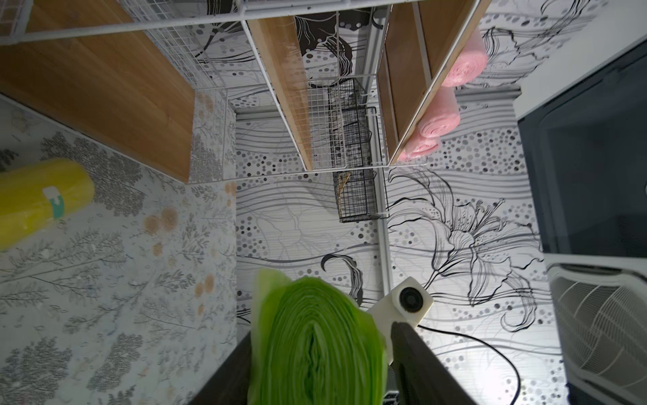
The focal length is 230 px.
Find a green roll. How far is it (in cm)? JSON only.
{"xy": [297, 342], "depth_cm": 7.7}
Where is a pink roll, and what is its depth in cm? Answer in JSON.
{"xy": [441, 118], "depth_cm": 28.8}
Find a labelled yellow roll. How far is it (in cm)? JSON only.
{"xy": [61, 180], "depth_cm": 20.7}
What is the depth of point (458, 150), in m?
0.753
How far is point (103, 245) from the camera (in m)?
0.286
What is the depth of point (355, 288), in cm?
69.7
